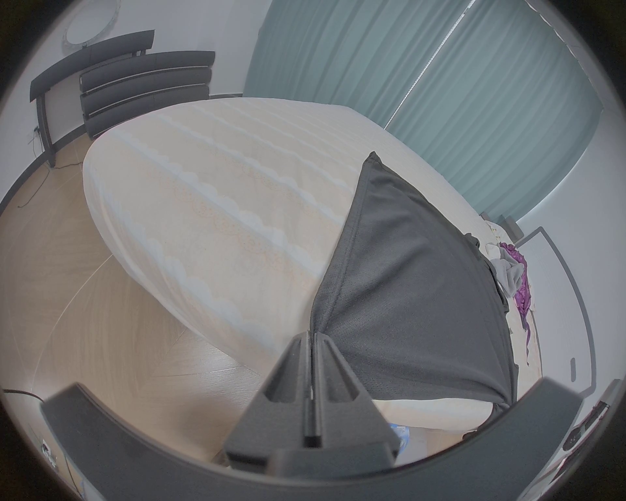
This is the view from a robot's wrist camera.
3D dist pixel (390, 218) to pixel (267, 139) (millimetres): 242
closer: pixel (290, 113) or pixel (222, 233): pixel (222, 233)
closer to camera (pixel (198, 146) vs pixel (267, 139)): pixel (198, 146)
straight-line distance pixel (290, 113) to pixel (198, 146) (millimetres): 334
